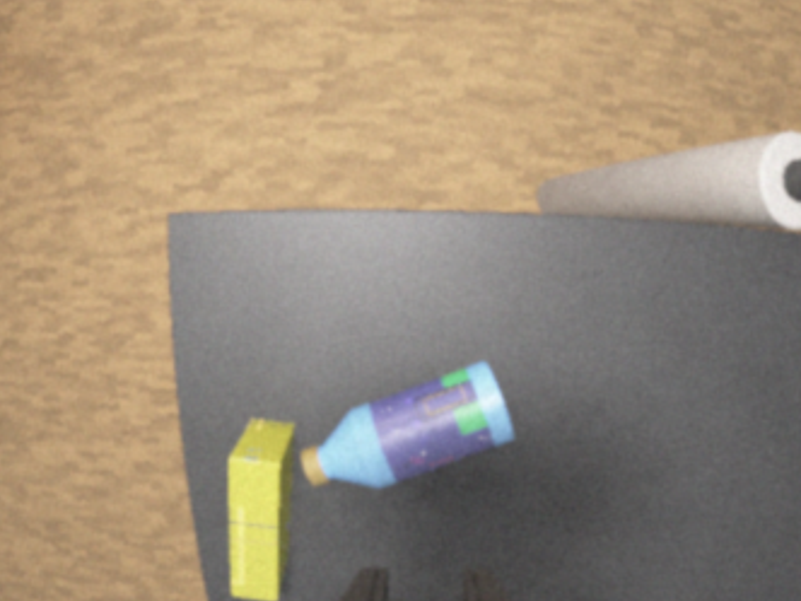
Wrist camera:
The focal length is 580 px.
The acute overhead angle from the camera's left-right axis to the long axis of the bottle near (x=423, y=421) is 20 degrees.
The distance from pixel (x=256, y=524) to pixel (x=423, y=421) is 14.3 cm.
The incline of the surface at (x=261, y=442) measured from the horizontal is 90 degrees.
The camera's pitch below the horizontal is 82 degrees.
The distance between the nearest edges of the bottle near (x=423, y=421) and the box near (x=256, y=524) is 1.0 cm.
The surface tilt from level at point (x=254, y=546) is 0 degrees.
